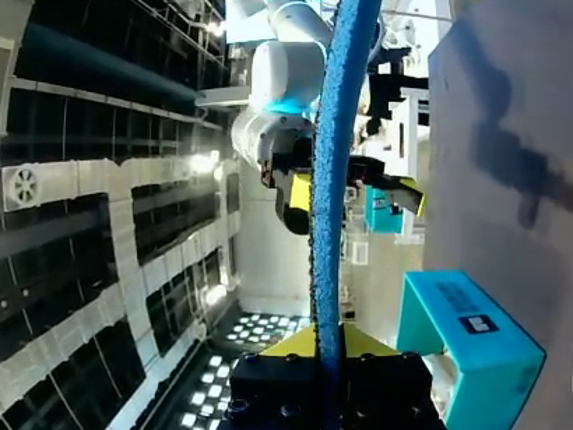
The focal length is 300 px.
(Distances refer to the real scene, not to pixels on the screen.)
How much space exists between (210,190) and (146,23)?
15.787 ft

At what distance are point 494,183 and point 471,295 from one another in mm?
219

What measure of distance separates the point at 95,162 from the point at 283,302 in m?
6.611

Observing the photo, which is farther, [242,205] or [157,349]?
[242,205]

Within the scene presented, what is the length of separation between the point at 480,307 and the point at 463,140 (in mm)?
397

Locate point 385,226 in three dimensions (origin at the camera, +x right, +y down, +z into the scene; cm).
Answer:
(49.4, 6.1, 143.2)

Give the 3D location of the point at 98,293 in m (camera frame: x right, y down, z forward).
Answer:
(-3.423, 1.382, 4.393)

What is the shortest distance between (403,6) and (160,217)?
611.2 cm

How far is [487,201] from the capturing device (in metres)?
0.480

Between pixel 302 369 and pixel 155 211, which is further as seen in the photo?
pixel 155 211

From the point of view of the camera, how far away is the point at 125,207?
202.11 inches

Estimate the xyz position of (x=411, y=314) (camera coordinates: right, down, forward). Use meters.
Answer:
(0.294, 0.244, 0.637)

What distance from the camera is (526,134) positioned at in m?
0.334

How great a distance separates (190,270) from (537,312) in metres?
7.661

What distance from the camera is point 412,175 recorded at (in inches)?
53.28

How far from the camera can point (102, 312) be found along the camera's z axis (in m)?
4.352

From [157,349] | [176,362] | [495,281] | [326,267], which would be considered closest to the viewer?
[326,267]

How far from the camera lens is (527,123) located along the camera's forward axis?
326 mm

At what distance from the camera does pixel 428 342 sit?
0.642 meters

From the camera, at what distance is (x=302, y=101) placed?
1.403 feet

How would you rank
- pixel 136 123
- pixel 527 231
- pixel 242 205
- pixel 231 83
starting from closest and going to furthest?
pixel 527 231 < pixel 136 123 < pixel 231 83 < pixel 242 205

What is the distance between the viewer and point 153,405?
517.2 cm

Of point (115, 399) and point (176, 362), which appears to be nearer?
point (115, 399)
